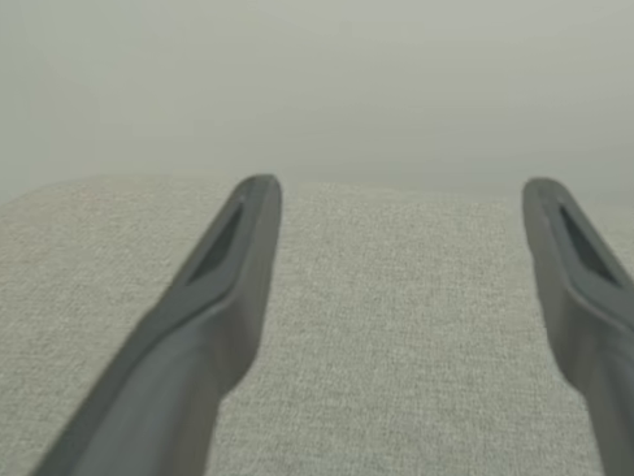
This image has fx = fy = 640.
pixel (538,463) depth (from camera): 0.248 metres
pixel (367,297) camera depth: 0.345 metres
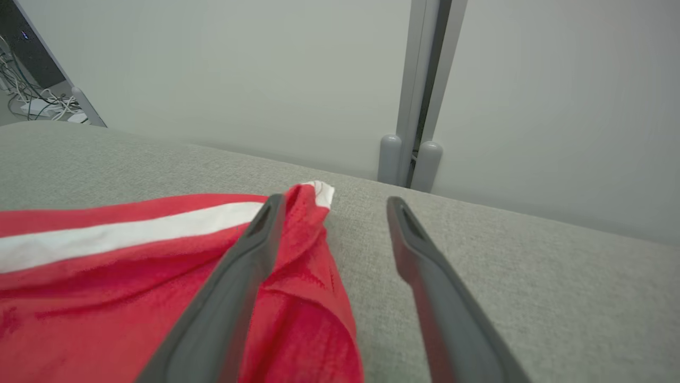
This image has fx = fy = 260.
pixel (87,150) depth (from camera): 0.274 metres
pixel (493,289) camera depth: 0.153 metres
